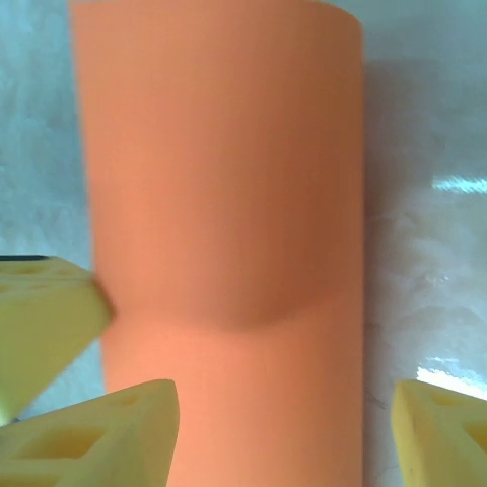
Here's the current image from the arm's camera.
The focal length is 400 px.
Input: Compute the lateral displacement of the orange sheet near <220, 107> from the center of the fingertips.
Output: Probably 0.014 m left.
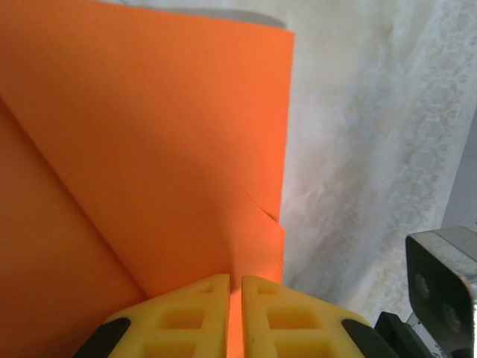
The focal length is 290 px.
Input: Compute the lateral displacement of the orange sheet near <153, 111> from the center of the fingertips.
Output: Probably 0.019 m left.
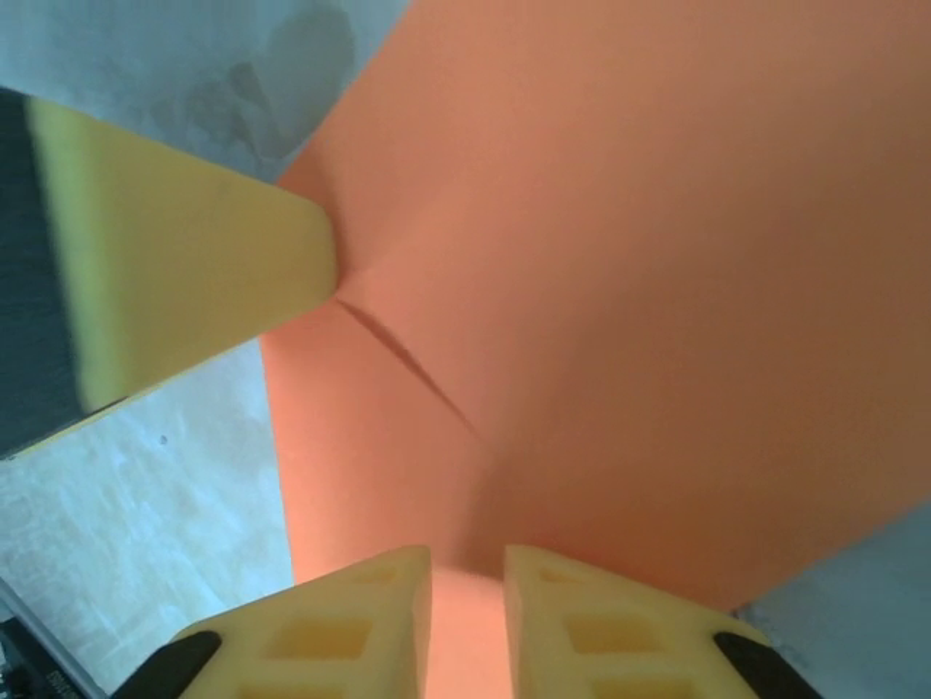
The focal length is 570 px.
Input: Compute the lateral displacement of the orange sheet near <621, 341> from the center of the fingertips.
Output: Probably 0.023 m right.
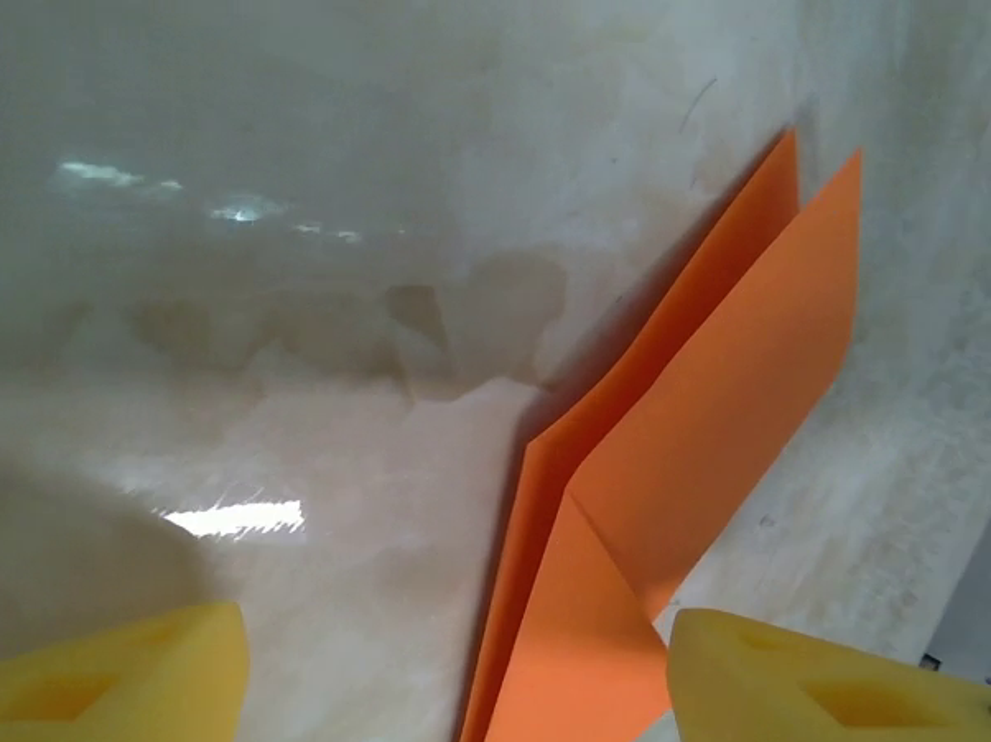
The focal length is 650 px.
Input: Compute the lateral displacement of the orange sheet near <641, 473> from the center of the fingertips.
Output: Probably 0.044 m right.
